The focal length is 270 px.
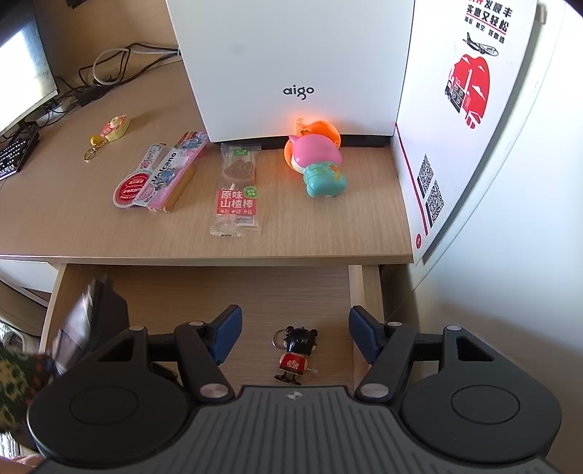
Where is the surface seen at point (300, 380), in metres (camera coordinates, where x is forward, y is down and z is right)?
(0.273, 0.142, 0.004)

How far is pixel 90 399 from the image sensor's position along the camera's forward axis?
42mm

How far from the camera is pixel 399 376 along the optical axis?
0.062 metres

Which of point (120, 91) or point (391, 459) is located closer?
point (391, 459)

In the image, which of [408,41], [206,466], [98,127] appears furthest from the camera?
[98,127]

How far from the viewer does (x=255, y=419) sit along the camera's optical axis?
47 millimetres

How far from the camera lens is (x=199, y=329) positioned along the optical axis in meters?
0.093

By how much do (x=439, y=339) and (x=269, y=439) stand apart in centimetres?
7.0

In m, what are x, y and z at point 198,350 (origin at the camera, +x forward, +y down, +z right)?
(0.075, 0.031, -0.030)

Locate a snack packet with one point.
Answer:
(237, 193)

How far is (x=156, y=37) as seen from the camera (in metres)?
0.448

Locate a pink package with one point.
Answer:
[164,175]

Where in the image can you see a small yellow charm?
[113,131]

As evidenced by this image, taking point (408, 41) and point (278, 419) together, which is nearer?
point (278, 419)

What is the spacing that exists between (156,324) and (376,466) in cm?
34.3

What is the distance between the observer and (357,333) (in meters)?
0.112

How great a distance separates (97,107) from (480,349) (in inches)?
27.09

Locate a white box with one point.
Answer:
(292,66)

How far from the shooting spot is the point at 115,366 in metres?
0.057

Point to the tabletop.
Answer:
(73,219)

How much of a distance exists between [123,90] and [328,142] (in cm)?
50.5

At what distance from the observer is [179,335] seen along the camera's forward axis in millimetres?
83
